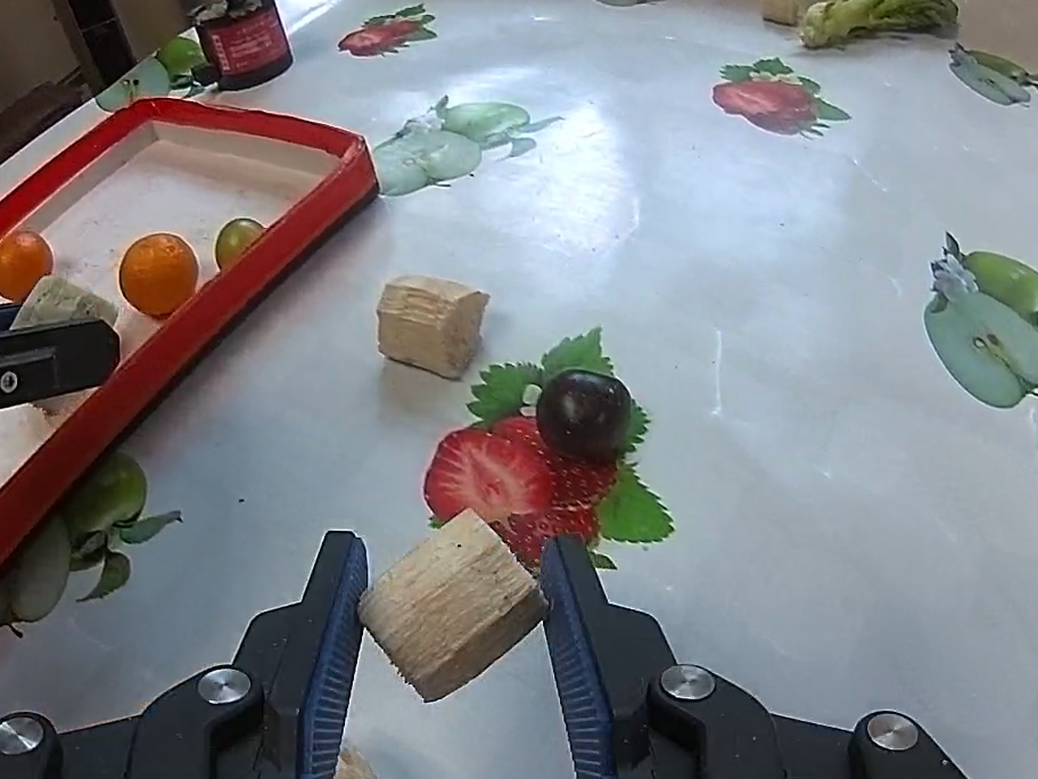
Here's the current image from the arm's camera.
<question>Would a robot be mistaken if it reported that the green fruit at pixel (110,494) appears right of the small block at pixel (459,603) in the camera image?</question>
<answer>yes</answer>
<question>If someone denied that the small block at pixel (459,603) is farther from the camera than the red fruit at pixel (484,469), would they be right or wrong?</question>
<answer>right</answer>
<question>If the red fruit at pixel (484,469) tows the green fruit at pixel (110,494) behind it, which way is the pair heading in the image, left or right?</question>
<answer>right</answer>
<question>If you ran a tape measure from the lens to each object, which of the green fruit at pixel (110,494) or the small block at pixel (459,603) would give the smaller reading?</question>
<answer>the small block</answer>
